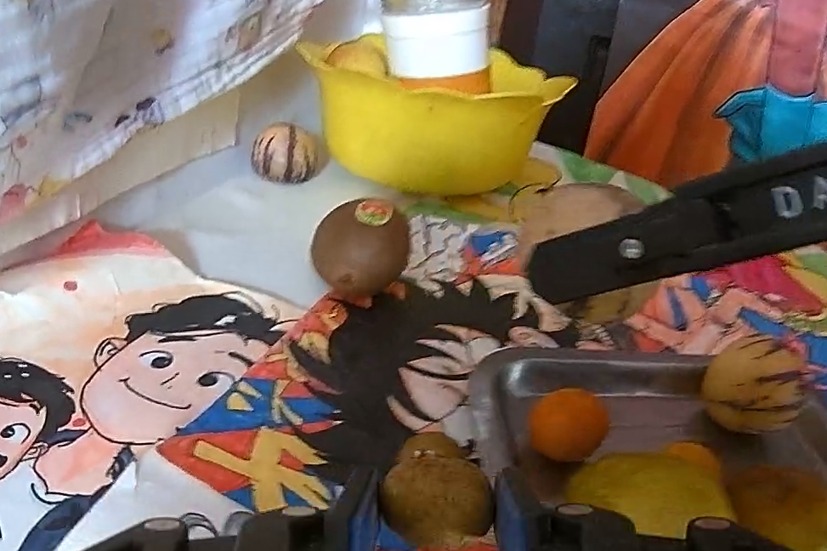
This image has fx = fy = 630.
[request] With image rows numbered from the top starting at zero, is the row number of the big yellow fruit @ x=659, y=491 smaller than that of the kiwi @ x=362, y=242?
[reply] no
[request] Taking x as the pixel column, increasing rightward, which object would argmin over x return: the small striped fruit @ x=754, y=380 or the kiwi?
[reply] the kiwi
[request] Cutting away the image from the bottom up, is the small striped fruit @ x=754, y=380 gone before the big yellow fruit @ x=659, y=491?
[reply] no
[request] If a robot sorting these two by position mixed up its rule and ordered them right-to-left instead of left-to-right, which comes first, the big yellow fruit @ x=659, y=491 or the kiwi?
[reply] the big yellow fruit
